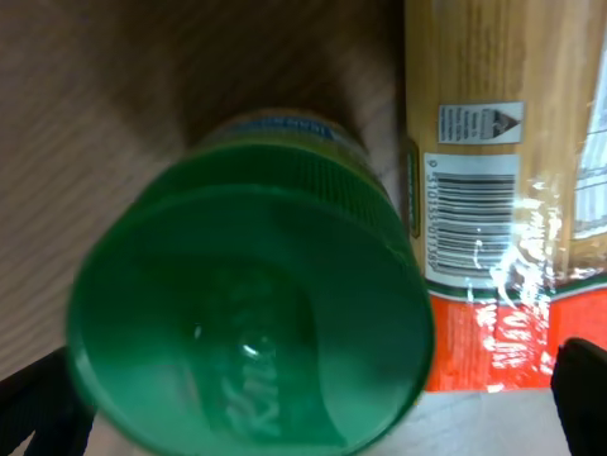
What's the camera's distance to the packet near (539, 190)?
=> Somewhere near 11.2 centimeters.
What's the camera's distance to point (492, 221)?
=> Somewhere near 11.8 centimeters.
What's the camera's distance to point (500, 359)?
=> Somewhere near 14.1 centimeters.
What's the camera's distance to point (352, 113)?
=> Somewhere near 13.8 centimeters.
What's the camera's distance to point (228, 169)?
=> Somewhere near 6.9 centimeters.
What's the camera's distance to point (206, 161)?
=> Somewhere near 7.5 centimeters.
